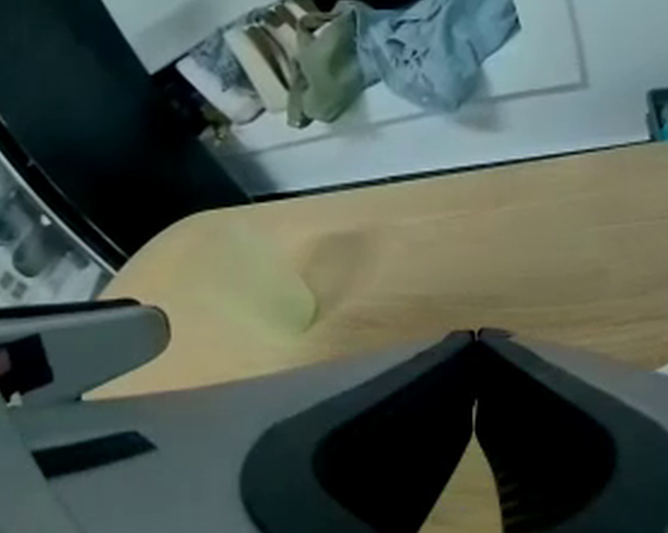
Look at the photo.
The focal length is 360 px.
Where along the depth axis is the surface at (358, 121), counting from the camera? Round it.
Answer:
0.86 m
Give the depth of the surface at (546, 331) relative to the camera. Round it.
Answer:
0.22 m
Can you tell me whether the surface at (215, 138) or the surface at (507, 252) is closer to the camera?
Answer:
the surface at (507, 252)
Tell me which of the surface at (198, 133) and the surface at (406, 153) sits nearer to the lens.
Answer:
the surface at (406, 153)
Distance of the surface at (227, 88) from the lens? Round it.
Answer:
0.95 m
